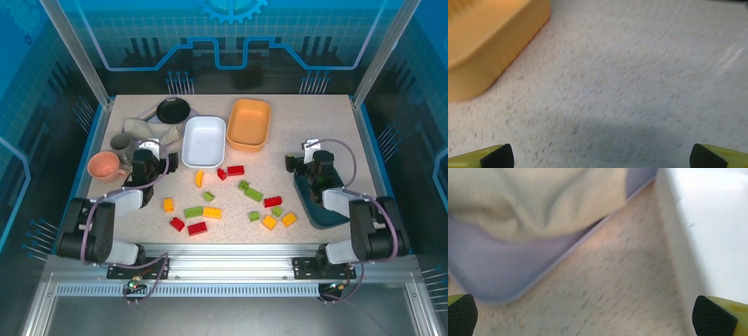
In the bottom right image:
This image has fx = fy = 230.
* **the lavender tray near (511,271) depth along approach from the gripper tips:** 91 millimetres
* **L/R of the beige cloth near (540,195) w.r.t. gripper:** Left
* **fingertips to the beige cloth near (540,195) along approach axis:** 141 millimetres
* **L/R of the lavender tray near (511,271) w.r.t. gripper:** Left
